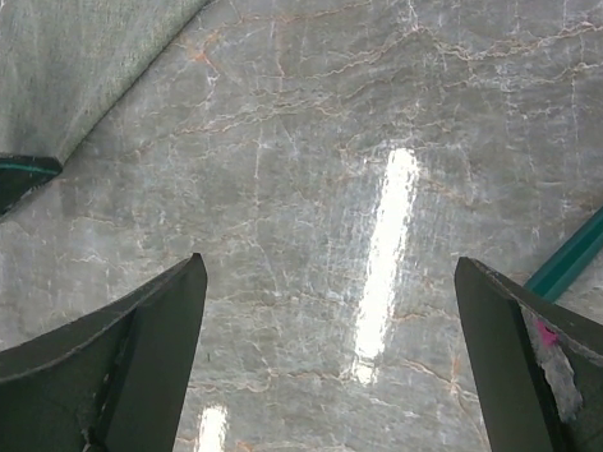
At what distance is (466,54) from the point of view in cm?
25.2

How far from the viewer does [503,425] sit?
10.9 centimetres

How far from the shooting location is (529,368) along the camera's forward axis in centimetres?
9.3

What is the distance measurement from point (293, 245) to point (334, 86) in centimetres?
10.2

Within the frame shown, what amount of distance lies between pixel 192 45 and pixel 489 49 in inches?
7.94

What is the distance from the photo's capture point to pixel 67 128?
0.42 metres

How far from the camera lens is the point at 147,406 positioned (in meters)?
0.11

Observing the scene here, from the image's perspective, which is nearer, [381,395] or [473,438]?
[473,438]

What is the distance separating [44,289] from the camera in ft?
1.50

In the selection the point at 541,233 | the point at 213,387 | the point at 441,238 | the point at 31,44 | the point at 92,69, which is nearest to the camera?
the point at 541,233

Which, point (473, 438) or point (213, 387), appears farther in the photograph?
point (213, 387)

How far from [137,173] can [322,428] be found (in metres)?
0.23

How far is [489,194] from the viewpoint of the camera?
0.831 feet

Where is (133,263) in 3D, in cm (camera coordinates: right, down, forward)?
(-12.8, 2.9, 39.5)

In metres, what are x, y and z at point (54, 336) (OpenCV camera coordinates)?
(-0.045, 0.020, 0.094)

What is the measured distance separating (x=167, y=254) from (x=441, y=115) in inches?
8.71

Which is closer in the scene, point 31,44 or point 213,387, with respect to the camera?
point 213,387

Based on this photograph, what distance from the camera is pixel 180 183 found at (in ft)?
1.19

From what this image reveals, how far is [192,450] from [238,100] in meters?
0.26

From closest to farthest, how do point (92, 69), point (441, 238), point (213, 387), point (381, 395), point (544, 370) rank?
1. point (544, 370)
2. point (441, 238)
3. point (381, 395)
4. point (213, 387)
5. point (92, 69)

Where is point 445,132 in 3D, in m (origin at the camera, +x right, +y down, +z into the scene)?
(0.077, -0.050, 0.262)

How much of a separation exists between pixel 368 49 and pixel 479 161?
0.298 feet

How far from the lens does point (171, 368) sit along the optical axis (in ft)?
0.40
